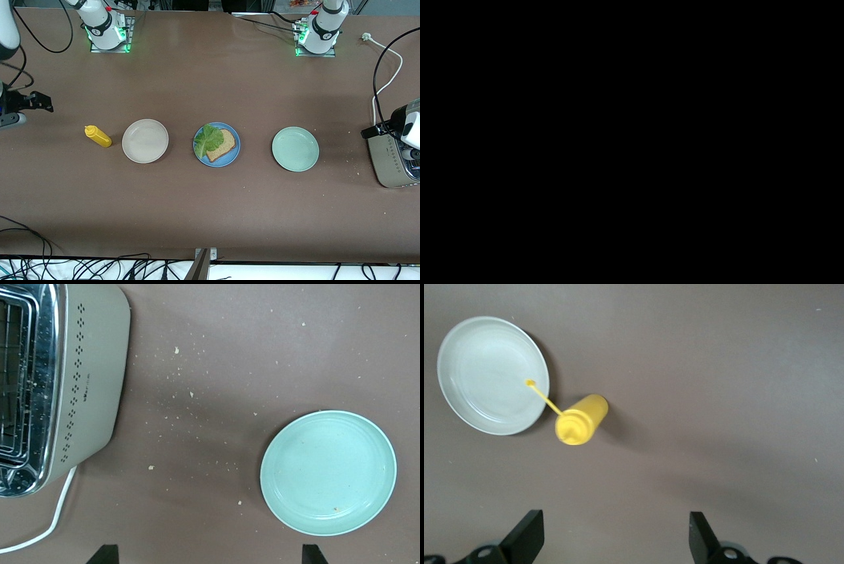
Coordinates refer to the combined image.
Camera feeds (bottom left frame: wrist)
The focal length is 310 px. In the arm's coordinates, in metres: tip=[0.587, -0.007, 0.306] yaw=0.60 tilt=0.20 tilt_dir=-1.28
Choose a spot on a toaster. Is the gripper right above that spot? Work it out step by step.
Toaster: pixel (60, 398)
Spot straight below the gripper: (236, 417)
Error right in the picture: about -0.159 m
Error up in the picture: about 0.059 m
Picture right, in the arm's axes = (cos(yaw), sin(yaw)) = (cos(0.60), sin(0.60)) = (0.825, 0.565)
Picture up, in the arm's axes = (-sin(yaw), cos(yaw)) = (-0.565, 0.825)
Move = error right * picture right + error up * picture up = -0.159 * (0.825, 0.565) + 0.059 * (-0.565, 0.825) = (-0.165, -0.041) m
New position = tip + move = (0.587, -0.007) + (-0.165, -0.041) = (0.422, -0.048) m
Distance to move = sqrt((-0.165)^2 + (-0.041)^2) = 0.170 m
Lined up (within 0.02 m)? 0.170 >= 0.02, so no
